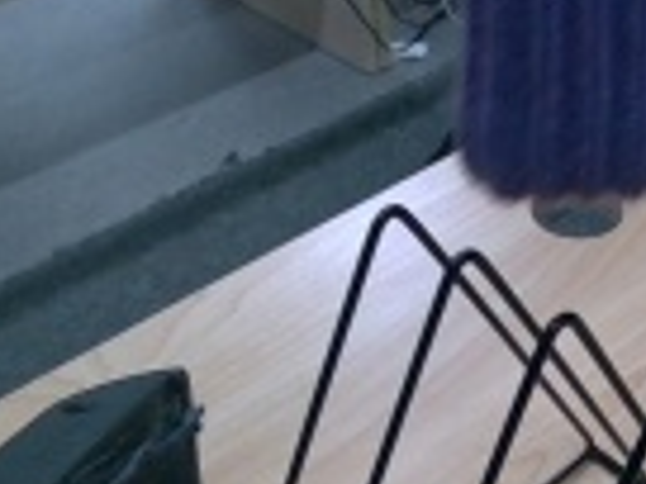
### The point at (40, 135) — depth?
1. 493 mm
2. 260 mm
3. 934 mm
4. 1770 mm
4.

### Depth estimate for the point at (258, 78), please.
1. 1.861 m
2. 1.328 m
1.

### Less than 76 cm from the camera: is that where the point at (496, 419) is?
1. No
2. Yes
2.

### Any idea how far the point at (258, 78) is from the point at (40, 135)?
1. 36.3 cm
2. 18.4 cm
1.

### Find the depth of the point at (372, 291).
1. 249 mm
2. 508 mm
2.

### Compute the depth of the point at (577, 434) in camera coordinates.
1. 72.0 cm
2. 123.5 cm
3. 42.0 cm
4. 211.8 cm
3.

